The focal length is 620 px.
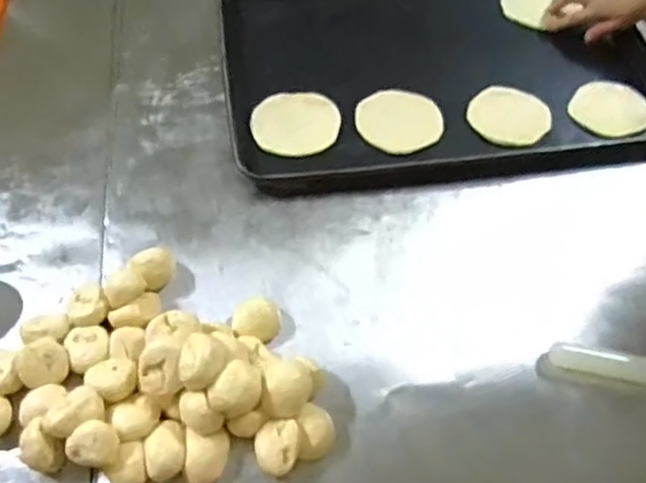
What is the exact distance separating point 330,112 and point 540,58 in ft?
1.072

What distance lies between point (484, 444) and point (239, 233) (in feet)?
1.138

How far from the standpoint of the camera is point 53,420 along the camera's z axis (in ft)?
1.820

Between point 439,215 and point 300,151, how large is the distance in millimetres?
194

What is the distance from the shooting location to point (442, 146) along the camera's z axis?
2.632ft

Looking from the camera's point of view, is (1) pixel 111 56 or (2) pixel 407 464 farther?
(1) pixel 111 56

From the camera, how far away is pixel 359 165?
0.788 metres

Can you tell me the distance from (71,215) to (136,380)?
0.801 ft

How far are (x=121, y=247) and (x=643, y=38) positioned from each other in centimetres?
76.7

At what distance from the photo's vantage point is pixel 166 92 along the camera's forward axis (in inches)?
32.63

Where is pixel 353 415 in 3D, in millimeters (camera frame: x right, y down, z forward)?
(30, 173, 619)

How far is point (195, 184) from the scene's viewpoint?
0.756m

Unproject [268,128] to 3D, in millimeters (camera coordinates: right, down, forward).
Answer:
(-72, -147, 808)

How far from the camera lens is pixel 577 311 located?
674mm

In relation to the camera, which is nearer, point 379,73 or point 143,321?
point 143,321

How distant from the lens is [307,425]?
1.935 ft

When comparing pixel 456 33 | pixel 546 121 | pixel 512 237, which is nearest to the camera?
pixel 512 237

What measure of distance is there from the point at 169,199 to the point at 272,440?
1.055ft

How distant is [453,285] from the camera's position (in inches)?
27.68

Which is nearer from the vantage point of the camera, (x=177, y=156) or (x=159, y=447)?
(x=159, y=447)

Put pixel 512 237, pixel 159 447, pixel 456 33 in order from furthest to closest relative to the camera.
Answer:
pixel 456 33
pixel 512 237
pixel 159 447

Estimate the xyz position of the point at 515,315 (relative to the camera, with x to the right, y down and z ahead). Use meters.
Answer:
(0.209, 0.081, 0.683)

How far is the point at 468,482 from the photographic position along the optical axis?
23.22 inches
